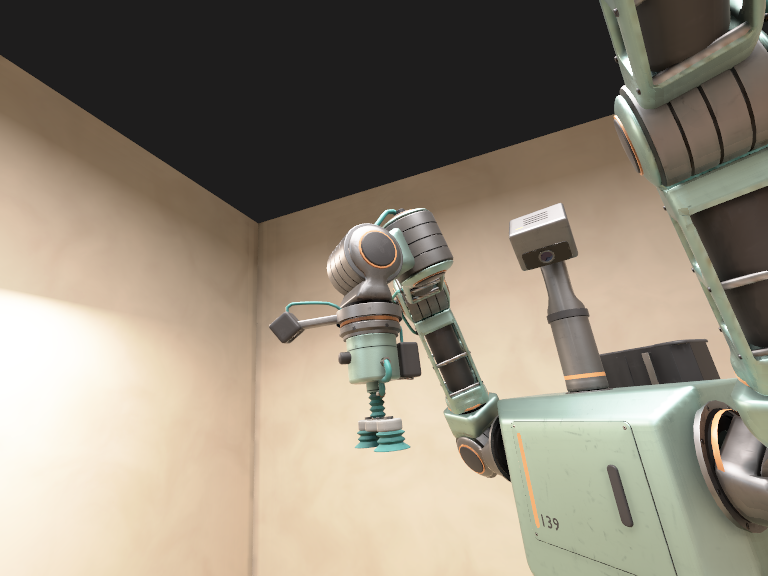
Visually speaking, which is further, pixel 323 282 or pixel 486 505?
pixel 323 282

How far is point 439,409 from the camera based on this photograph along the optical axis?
2.13 metres

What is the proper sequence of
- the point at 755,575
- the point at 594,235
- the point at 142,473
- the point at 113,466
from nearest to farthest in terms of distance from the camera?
the point at 755,575
the point at 113,466
the point at 142,473
the point at 594,235

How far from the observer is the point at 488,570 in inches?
72.03

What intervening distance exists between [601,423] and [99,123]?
2.60 meters

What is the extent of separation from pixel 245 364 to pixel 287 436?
618 mm

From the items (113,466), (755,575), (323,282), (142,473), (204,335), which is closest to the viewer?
(755,575)

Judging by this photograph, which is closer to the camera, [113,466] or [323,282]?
[113,466]

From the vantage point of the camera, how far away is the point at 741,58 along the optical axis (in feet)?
0.76

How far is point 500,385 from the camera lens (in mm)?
2053

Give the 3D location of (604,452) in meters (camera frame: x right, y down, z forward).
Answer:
(0.289, 0.216, 0.448)

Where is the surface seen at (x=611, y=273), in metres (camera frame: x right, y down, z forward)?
(1.341, -0.085, 2.012)

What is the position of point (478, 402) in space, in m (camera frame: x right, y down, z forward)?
(0.188, 0.227, 0.678)

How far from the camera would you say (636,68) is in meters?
0.23

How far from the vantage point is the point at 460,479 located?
1.99 m

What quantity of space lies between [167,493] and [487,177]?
2.76 metres

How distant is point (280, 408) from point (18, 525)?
136.9 centimetres

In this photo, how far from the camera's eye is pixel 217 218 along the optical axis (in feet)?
8.58

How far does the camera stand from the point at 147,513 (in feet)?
5.66

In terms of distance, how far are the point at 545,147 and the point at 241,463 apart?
302.8cm

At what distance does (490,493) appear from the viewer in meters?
1.92

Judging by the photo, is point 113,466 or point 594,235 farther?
point 594,235

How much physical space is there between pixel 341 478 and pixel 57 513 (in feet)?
4.53
